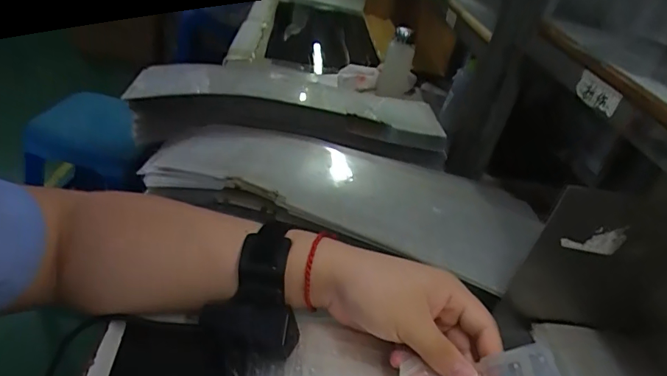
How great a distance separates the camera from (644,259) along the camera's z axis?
422 millimetres

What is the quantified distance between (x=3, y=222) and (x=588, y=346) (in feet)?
1.684

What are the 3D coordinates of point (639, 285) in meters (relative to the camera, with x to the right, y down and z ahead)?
(0.290, 0.092, 0.436)

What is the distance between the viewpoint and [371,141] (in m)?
0.612

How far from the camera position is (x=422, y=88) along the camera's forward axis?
1.050 meters

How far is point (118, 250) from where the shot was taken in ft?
1.182

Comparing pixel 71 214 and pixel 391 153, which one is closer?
pixel 71 214

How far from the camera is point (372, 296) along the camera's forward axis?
0.322 meters

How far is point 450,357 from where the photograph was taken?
317 mm

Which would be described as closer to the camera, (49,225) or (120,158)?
(49,225)

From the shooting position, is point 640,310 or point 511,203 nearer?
point 640,310

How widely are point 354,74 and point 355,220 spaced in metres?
0.528

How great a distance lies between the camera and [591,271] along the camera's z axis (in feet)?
1.401

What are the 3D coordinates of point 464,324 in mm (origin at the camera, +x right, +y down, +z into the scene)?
(94, 98, 331)

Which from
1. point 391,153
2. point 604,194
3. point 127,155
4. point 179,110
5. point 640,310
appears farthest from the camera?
point 127,155

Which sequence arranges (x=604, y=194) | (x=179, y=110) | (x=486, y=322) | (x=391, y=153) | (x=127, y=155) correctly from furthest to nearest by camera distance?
1. (x=127, y=155)
2. (x=391, y=153)
3. (x=179, y=110)
4. (x=604, y=194)
5. (x=486, y=322)

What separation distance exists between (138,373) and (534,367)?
28.1 cm

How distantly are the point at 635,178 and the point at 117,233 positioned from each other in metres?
0.420

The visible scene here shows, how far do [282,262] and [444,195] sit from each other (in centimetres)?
25.1

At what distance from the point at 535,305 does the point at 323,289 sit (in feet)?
0.739

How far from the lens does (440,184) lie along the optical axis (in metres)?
0.550

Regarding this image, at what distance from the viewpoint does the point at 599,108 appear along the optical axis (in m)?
0.399

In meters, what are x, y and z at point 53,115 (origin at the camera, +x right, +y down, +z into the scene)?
(-0.675, -0.175, 1.109)
